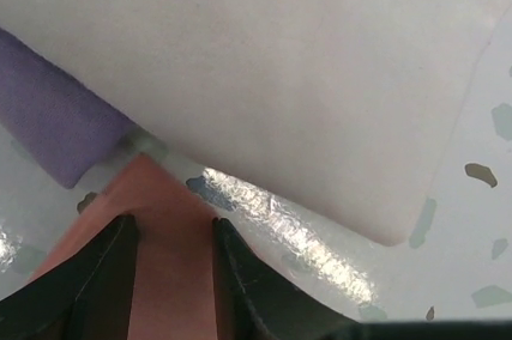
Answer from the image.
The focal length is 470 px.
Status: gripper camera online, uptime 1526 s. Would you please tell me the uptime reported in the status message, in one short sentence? The reported uptime is 1526 s.
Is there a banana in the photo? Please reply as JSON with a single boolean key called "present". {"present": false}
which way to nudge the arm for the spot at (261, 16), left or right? Right
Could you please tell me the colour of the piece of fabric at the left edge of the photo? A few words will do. Muted purple
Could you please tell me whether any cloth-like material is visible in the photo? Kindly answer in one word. Yes
